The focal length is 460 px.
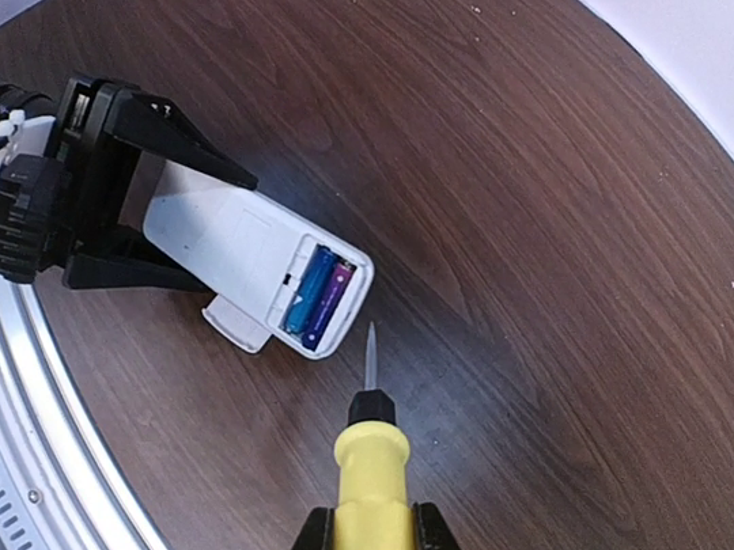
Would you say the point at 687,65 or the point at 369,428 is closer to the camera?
the point at 369,428

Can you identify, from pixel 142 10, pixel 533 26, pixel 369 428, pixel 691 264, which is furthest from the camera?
pixel 533 26

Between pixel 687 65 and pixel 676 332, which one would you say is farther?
pixel 687 65

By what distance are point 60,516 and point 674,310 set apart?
1.750ft

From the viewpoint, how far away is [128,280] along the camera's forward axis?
20.9 centimetres

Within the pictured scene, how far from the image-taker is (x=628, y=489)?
299mm

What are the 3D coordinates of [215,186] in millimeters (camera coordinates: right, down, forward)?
(-74, -43, 215)

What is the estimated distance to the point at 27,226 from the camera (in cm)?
11.7

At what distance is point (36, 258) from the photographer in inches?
4.82

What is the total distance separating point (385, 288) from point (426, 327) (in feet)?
0.135

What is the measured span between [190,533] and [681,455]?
1.290ft

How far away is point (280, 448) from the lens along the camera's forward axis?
0.290 m

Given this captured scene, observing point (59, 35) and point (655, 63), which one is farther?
point (655, 63)

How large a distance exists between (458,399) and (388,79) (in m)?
0.289

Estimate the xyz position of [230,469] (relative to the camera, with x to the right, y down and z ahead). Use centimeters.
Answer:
(-9.1, 13.0, 28.1)

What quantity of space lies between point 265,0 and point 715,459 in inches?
25.29

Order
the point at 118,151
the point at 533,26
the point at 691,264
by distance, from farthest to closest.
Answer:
the point at 533,26 > the point at 691,264 > the point at 118,151

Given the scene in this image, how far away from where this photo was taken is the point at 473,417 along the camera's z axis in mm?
310

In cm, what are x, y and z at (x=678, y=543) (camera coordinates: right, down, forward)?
(26.7, 22.9, 28.4)

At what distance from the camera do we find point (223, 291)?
21.7 centimetres

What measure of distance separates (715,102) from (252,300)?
58.6 centimetres

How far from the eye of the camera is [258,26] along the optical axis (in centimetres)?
41.7

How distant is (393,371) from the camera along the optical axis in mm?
315
